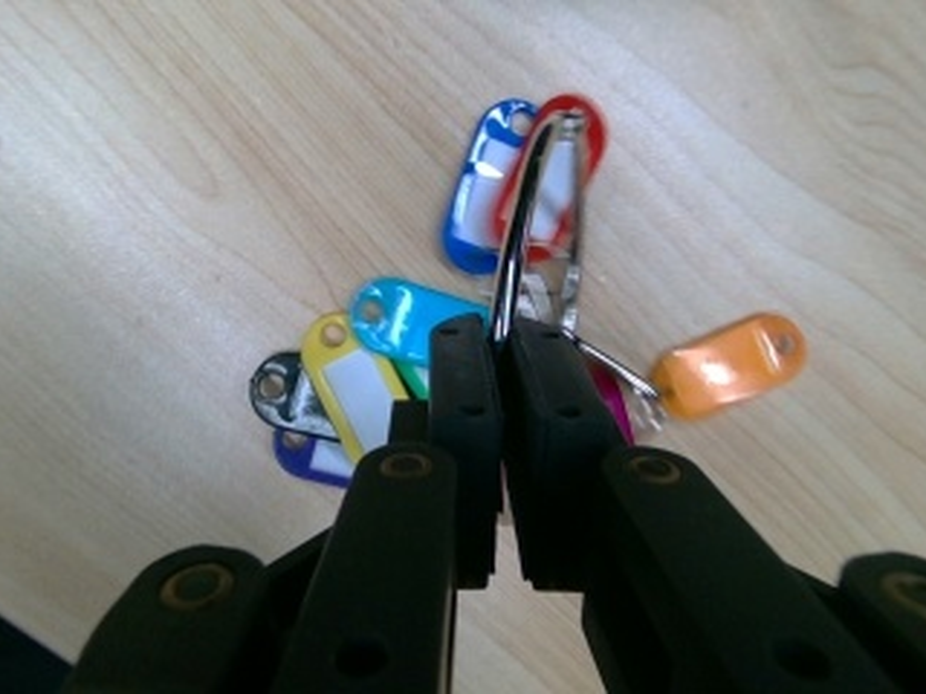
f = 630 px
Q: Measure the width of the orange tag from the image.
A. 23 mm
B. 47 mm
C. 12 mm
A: A
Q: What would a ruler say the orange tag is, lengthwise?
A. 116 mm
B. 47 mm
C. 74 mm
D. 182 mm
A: B
